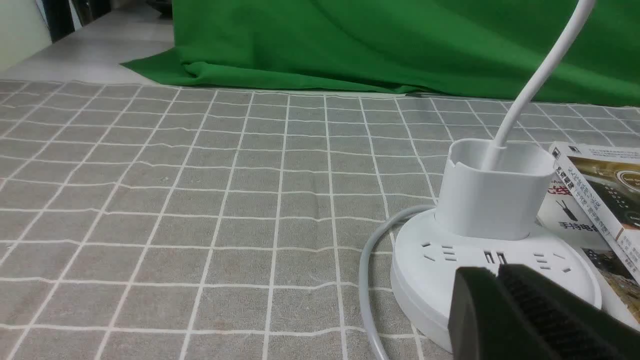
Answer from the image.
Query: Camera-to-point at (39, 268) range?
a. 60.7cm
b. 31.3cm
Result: b. 31.3cm
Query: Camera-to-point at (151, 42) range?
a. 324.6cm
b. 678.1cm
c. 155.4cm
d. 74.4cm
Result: d. 74.4cm
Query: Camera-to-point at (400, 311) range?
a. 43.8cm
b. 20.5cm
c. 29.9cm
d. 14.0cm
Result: c. 29.9cm
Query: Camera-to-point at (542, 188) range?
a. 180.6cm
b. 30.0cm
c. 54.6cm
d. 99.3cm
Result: b. 30.0cm
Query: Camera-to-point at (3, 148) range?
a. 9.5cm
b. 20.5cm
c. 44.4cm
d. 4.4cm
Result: c. 44.4cm
